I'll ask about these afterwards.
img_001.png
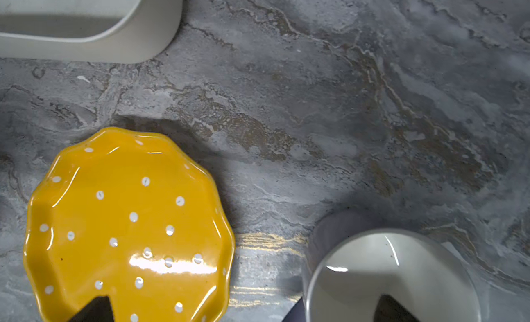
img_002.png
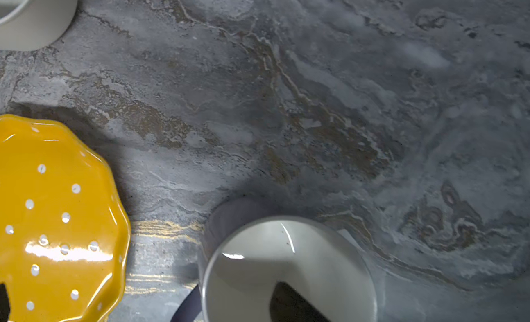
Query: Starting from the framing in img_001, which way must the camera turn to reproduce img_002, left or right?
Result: right
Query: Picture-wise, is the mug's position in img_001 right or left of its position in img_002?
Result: right
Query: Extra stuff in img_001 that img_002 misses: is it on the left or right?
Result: left
